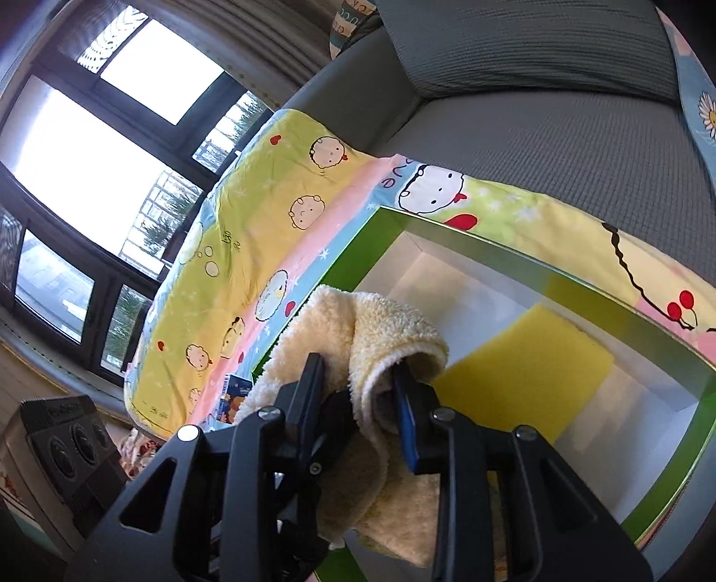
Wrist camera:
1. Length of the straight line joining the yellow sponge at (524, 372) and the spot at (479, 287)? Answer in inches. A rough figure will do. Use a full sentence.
The vector from the yellow sponge at (524, 372) to the spot at (479, 287) has a length of 4 in.
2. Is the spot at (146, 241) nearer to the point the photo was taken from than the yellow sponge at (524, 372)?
no
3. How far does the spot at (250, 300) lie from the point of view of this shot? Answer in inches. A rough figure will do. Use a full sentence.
The z-distance from the camera to the spot at (250, 300) is 21 in.
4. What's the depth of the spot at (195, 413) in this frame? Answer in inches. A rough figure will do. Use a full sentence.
Relative to the camera, the spot at (195, 413) sits at a depth of 20 in.
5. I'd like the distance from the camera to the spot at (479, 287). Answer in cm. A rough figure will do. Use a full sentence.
The distance from the camera to the spot at (479, 287) is 20 cm.
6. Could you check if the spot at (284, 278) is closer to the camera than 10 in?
no
